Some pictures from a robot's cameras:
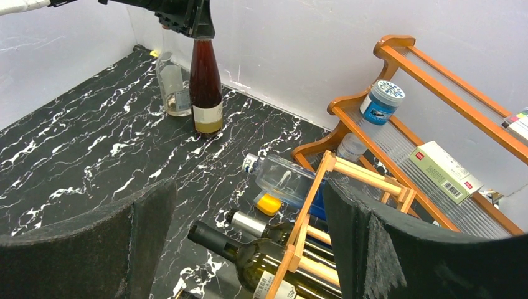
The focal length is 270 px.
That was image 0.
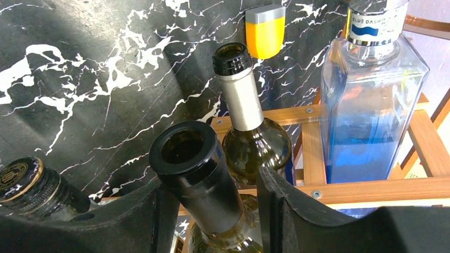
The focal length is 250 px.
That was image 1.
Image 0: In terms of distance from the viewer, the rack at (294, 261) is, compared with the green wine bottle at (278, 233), closer.
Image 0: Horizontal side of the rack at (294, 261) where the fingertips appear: left
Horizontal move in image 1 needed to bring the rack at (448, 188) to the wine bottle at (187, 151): left.
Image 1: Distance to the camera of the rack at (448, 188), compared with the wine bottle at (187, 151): farther.
